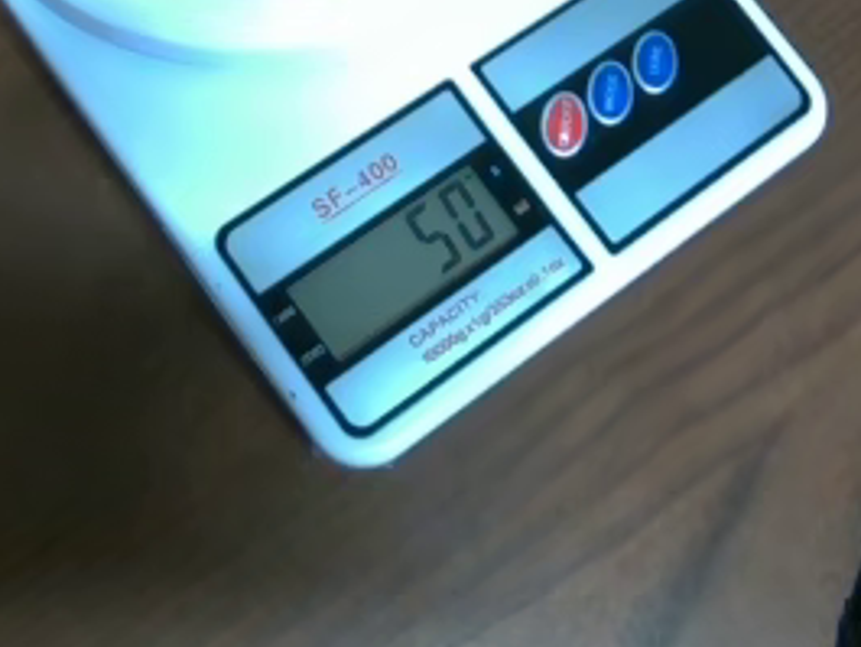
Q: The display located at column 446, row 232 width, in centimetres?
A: Around 2.0 cm across.
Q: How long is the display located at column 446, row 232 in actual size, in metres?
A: 0.051 m or so.
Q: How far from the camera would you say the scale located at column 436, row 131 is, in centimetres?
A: Somewhere near 24.5 cm.
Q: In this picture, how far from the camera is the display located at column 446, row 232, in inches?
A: It's about 9.4 in away.
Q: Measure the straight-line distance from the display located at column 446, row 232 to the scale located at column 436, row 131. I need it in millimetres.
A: Close to 24 mm.
